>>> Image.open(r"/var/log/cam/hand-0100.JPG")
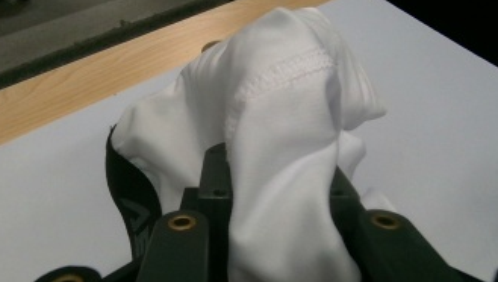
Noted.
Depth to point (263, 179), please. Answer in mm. 81
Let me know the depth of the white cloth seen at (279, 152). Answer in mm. 82
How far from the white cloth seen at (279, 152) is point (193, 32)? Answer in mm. 387
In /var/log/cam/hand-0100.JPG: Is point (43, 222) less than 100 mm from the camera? no
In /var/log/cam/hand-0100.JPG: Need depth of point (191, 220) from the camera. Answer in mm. 74
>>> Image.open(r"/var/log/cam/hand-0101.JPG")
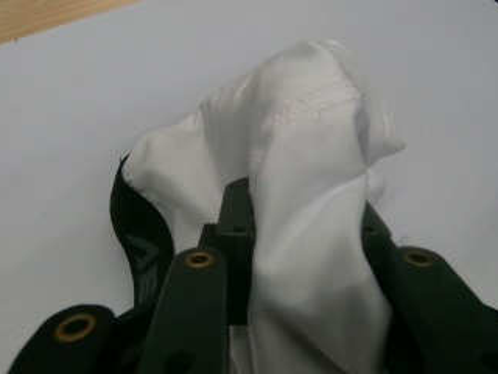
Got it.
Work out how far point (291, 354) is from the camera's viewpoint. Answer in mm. 75
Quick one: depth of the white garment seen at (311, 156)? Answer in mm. 80
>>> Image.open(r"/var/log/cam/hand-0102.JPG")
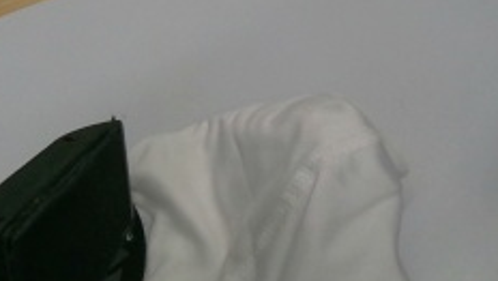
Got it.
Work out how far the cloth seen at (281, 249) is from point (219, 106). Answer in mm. 150
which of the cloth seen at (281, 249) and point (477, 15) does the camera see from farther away point (477, 15)
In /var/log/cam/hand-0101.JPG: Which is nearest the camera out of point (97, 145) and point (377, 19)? point (97, 145)
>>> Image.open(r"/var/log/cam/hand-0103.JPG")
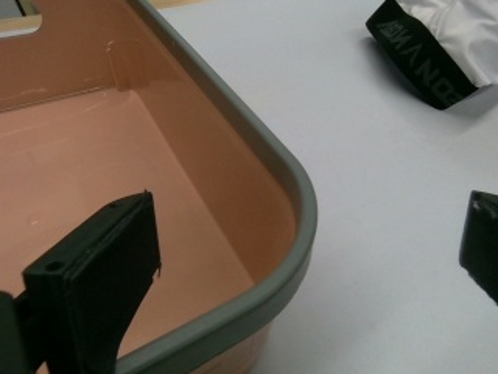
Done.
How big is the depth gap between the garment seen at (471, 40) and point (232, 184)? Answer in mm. 87
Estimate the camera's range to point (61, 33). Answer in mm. 252
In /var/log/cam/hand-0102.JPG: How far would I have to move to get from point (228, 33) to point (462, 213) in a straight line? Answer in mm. 182
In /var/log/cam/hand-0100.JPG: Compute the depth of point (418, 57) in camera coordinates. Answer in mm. 416
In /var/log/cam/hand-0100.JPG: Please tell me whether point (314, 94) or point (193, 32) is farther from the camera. point (193, 32)
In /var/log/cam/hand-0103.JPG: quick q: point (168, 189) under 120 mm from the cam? no
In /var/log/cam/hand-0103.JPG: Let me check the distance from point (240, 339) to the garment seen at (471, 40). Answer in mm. 278
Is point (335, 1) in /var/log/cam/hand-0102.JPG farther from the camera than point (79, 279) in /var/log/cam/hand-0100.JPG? yes
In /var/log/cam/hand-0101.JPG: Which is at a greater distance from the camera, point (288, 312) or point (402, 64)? point (402, 64)
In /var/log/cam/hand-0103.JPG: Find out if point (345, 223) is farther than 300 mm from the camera no
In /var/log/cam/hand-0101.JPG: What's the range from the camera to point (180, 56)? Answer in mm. 242
